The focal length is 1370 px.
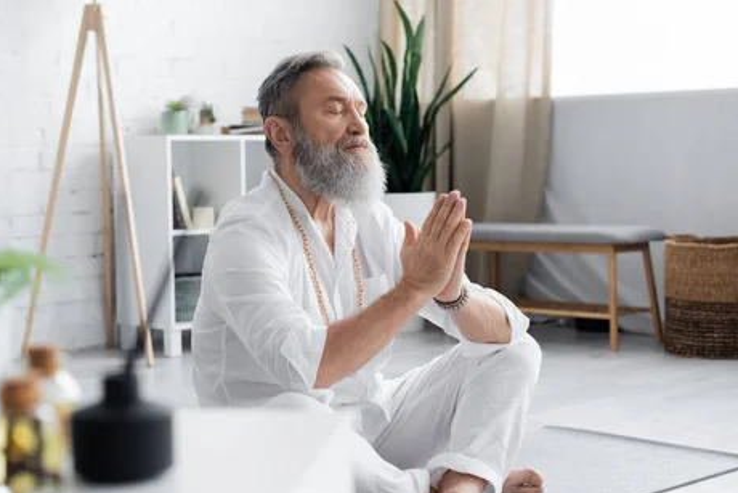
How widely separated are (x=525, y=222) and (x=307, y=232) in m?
3.26

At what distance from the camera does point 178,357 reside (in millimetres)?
4911

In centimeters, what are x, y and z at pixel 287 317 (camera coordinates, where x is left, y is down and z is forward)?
(13, 11, 213)

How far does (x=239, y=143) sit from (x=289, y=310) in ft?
10.1

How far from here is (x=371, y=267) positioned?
2556 mm

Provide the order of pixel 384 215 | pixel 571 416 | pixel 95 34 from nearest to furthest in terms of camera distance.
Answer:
pixel 384 215
pixel 571 416
pixel 95 34

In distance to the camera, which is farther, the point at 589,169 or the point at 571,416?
the point at 589,169

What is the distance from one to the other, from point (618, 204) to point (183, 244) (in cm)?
172

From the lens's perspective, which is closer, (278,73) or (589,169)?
(278,73)

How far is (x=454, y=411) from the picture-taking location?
2.56 metres

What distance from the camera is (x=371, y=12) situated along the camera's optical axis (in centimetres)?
601

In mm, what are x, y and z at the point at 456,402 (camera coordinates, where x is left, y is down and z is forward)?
(-163, 290, 2548)

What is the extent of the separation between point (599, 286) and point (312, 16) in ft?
5.38

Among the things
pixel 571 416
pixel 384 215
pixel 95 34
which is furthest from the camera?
pixel 95 34

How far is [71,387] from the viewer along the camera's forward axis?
1.24m

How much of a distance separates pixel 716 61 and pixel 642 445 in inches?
88.2

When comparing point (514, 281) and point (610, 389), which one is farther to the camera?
point (514, 281)

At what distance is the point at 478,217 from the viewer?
19.0ft

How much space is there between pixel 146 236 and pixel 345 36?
138cm

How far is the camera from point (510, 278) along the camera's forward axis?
571 cm

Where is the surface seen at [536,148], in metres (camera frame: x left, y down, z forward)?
(-0.69, -0.40, 5.61)

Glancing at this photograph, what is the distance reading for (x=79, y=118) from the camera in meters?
5.05

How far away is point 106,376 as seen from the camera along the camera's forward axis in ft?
3.92
